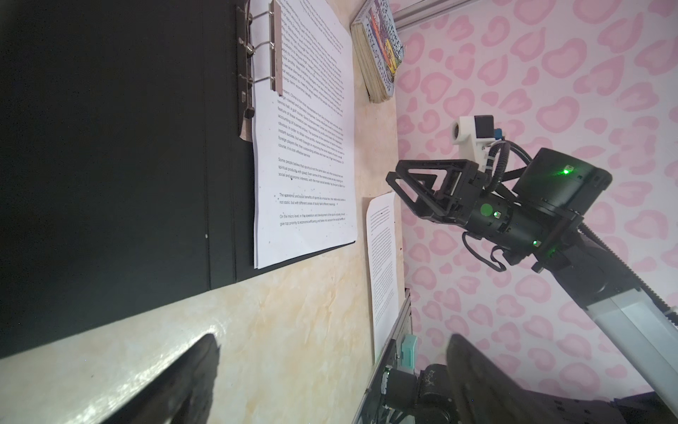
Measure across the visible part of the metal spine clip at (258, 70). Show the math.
Actual size: about 3.5 cm
Edge pixels: (237, 71), (282, 70)
Size in the image = sqrt((282 - 237)^2 + (71 - 70)^2) = 45 px
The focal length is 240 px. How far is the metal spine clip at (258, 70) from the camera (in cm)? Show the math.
Depth = focal length * actual size / size in the image = 240 * 3.5 / 45 = 18.7 cm
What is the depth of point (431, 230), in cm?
70.5
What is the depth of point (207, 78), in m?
0.163
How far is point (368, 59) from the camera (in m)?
0.405
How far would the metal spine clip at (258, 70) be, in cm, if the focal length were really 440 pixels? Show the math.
Depth = focal length * actual size / size in the image = 440 * 3.5 / 45 = 34.2 cm
